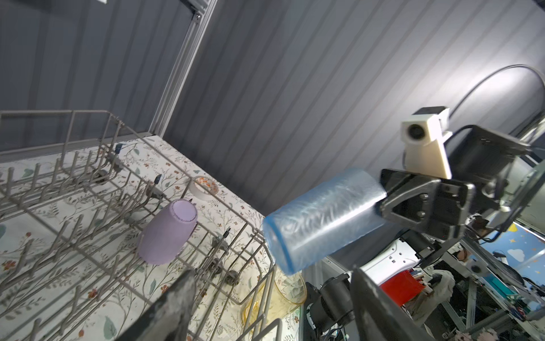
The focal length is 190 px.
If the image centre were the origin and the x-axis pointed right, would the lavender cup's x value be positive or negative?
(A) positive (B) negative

(B) negative

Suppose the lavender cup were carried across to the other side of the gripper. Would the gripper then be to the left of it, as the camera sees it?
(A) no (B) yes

(B) yes

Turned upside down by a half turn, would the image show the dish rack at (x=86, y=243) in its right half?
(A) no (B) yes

(B) yes

